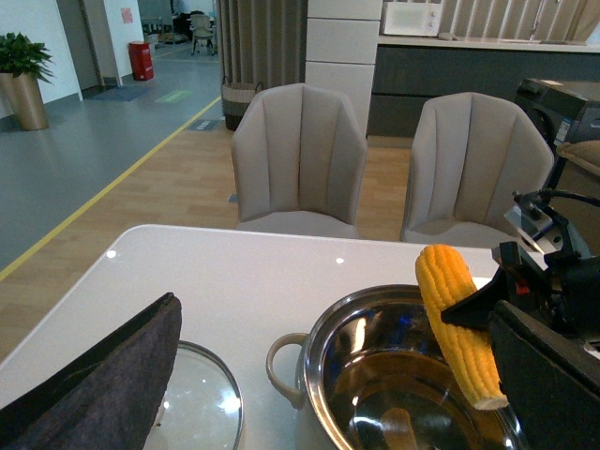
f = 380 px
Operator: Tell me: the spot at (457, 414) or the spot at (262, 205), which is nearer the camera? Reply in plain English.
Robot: Of the two, the spot at (457, 414) and the spot at (262, 205), the one nearest the camera is the spot at (457, 414).
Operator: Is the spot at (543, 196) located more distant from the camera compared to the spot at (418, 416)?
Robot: nope
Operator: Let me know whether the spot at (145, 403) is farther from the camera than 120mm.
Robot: nope
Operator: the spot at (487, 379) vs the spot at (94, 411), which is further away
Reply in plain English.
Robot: Of the pair the spot at (487, 379) and the spot at (94, 411), the one farther out is the spot at (487, 379).
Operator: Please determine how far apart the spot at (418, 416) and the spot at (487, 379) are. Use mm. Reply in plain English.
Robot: A string stretched from the spot at (418, 416) to the spot at (487, 379) would measure 166mm.
